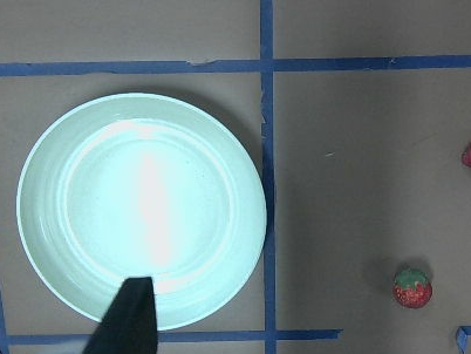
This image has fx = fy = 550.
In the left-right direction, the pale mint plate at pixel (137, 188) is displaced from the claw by 134 millimetres left.
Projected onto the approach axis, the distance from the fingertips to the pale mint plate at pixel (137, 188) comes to 283 millimetres.
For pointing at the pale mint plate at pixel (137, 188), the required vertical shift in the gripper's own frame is down.
